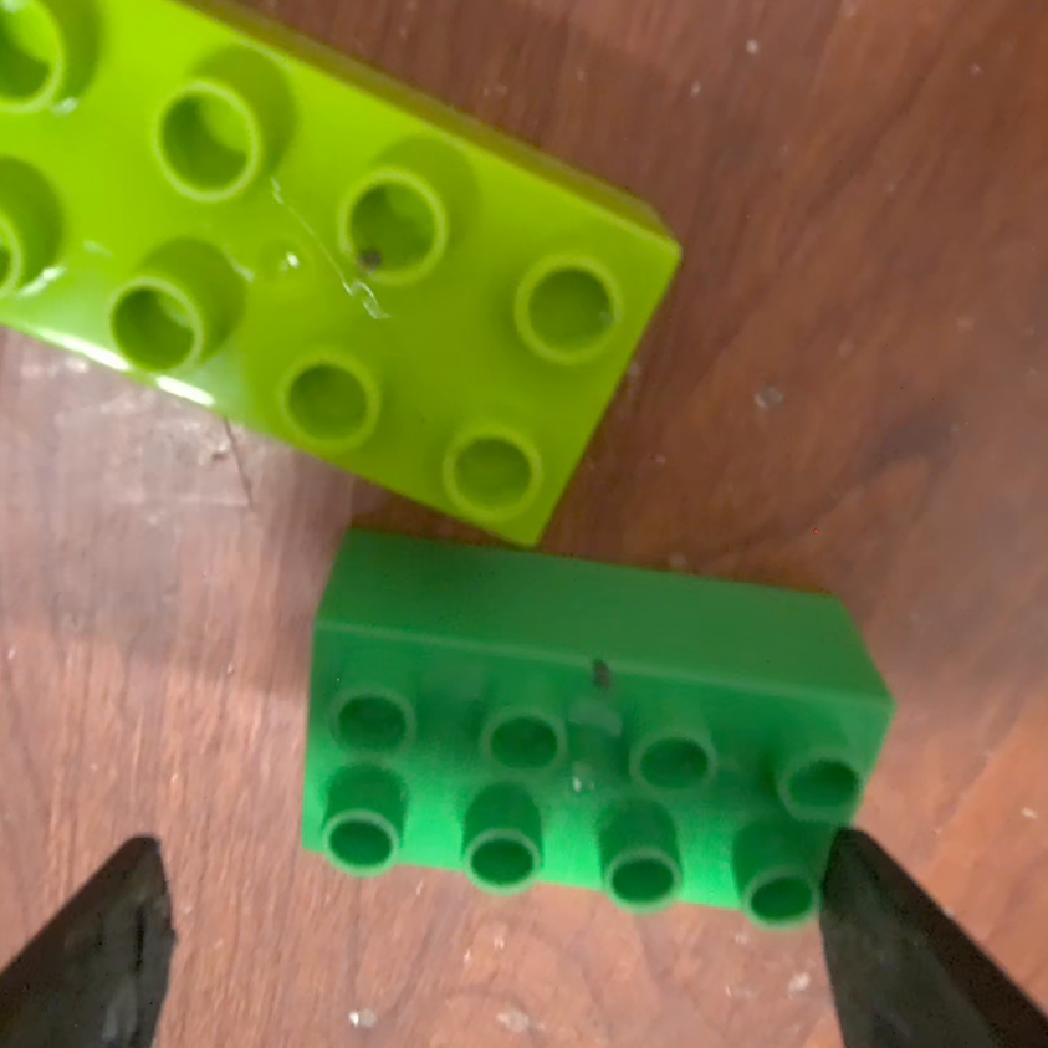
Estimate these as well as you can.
<question>If the green block at (197, 202) gets towed away from the middle of the image, which side goes first, left or right?</question>
<answer>Left</answer>
<question>Starting your eye at the green duplo brick at (586, 725) in the image and moving it to the green block at (197, 202), does your gaze move left or right?</question>
<answer>Left</answer>
